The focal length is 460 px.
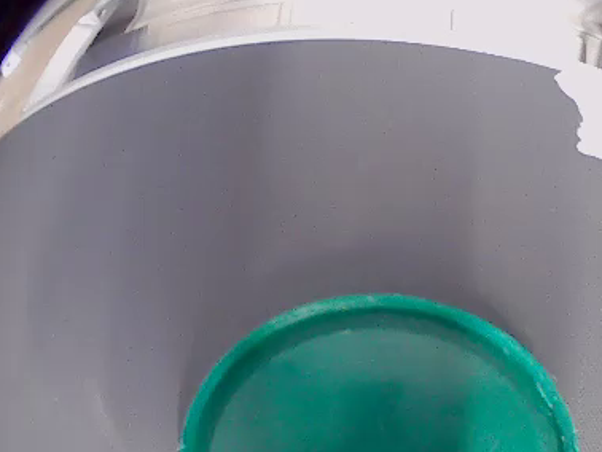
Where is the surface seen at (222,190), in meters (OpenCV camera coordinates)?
(-0.018, -0.008, 0.098)

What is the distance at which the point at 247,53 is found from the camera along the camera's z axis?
0.361 feet

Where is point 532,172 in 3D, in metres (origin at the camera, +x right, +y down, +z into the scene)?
(0.050, -0.013, 0.089)

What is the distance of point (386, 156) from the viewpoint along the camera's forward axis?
0.310 ft

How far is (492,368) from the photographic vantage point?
7.6 centimetres

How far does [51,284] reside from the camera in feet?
0.334

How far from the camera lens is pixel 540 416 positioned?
2.80 inches

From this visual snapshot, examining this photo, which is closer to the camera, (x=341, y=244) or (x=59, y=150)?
(x=341, y=244)

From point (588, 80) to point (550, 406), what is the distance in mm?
88

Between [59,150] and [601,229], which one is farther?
[59,150]

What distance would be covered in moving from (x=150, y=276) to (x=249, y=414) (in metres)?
0.038

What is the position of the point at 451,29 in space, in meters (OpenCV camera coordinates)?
(0.040, -0.061, 0.112)

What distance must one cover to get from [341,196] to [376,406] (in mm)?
43

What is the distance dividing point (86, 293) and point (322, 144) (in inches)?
2.76

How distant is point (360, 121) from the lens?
9.8cm

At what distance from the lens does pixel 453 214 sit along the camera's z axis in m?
0.089

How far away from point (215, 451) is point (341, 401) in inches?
1.17

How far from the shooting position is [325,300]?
0.081 meters

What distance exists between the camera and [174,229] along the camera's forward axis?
98 millimetres

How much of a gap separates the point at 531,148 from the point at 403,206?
3.4 cm

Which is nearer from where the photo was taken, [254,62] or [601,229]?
[601,229]
